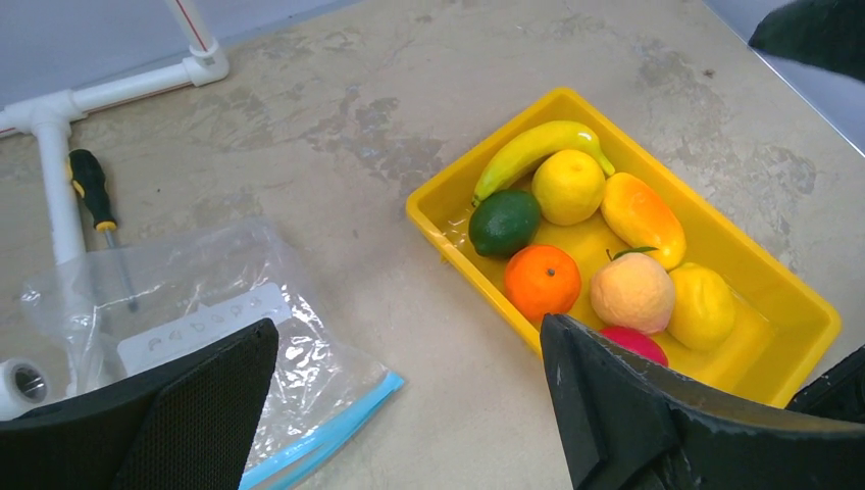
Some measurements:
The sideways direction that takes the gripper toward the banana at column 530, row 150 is right.
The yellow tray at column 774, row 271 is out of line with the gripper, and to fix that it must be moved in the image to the left.
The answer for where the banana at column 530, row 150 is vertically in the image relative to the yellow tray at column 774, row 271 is up.
